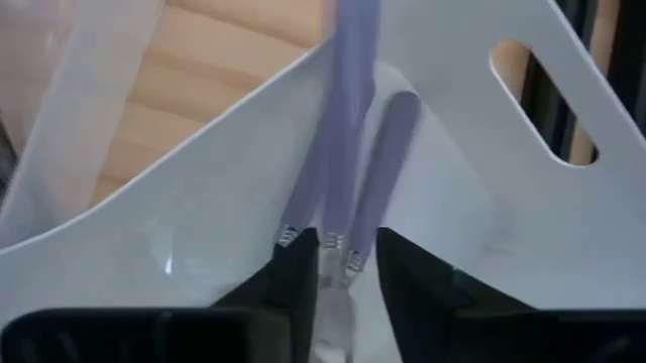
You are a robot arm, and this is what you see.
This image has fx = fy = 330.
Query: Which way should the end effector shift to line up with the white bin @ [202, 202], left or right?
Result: Left, I think.
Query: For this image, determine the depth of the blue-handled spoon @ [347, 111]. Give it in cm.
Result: Its depth is about 16.7 centimeters.
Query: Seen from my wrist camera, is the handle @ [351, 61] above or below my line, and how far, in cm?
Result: 5.6 centimeters up in the tool frame.
